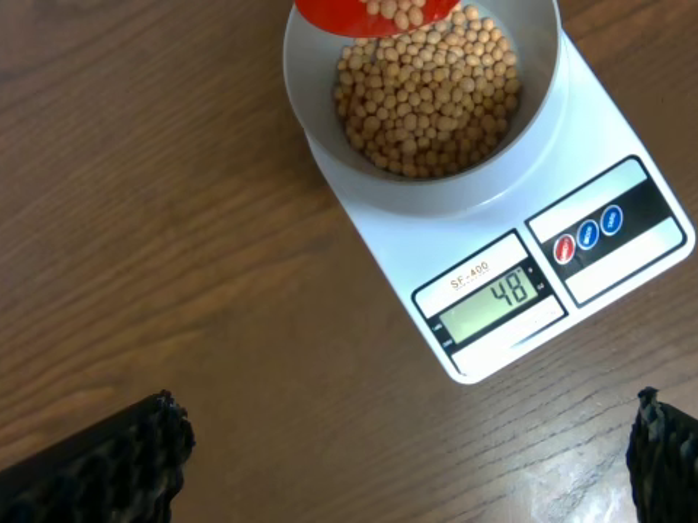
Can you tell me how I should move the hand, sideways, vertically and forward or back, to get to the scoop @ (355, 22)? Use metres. Left by 0.021 m, up by 0.075 m and forward by 0.131 m
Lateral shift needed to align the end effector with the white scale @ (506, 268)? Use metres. Right by 0.051 m
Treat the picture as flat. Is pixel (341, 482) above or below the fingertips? Below
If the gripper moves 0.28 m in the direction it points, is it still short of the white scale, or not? No
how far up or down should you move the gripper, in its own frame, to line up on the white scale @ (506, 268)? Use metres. Down by 0.043 m
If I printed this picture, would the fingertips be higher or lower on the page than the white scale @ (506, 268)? Lower
